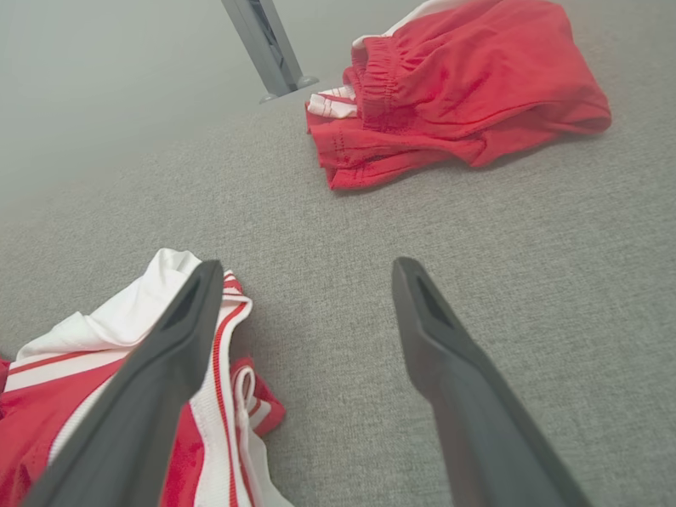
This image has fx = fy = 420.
Width across the red cloth located at (474, 84), please. Answer in cm. Reply in plain English.
Answer: In reality, the red cloth located at (474, 84) is 15.4 centimeters wide.
